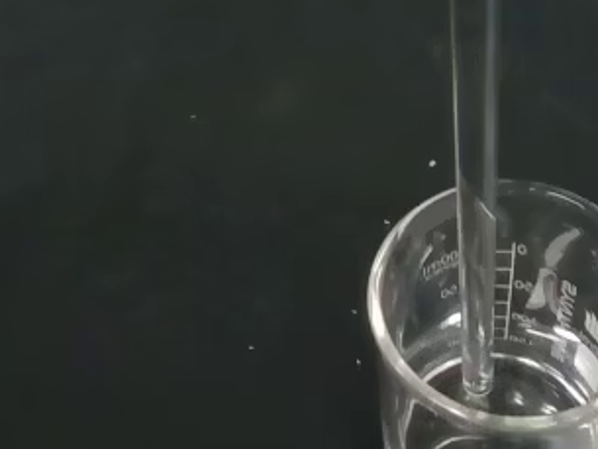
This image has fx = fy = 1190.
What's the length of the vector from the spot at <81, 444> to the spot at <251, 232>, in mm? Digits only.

91

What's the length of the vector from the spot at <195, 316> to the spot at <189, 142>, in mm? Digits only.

74

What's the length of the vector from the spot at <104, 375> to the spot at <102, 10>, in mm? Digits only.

165

